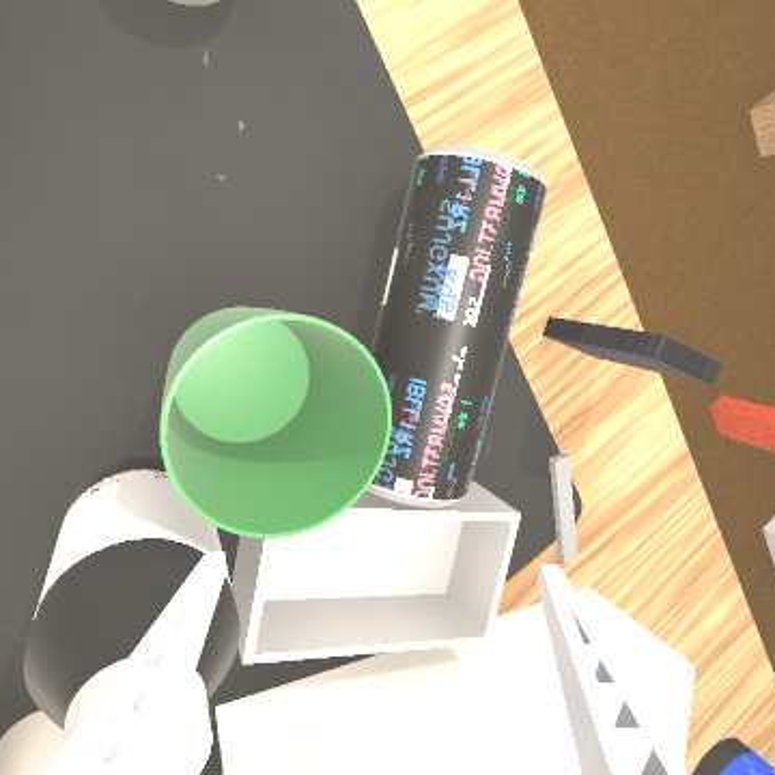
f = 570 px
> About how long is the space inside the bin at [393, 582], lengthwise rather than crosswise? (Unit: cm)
10.5
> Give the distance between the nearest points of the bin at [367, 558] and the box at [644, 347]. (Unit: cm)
8.1
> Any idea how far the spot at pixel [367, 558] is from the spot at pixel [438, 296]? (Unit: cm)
13.3
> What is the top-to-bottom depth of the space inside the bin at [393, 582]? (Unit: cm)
3.6
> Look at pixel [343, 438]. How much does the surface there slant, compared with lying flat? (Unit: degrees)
87
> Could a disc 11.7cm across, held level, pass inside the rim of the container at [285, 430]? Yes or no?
No
